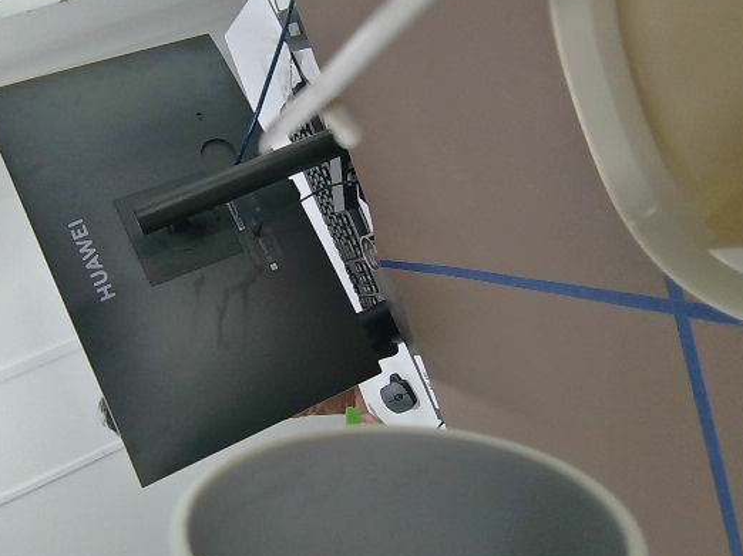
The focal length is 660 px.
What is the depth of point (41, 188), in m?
0.801
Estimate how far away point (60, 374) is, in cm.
247.3
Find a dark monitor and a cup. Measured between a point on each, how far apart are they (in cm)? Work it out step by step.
Dark monitor: pixel (219, 327), depth ≈ 79.3 cm
Cup: pixel (403, 536), depth ≈ 15.6 cm
Gap across the image ≈ 15.5 cm
Depth gap = 79.3 - 15.6 = 63.7 cm
Total distance = √(gap across the image² + depth gap²) = √(15.5² + 63.7²) = 65.6 cm
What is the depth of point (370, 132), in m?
0.653
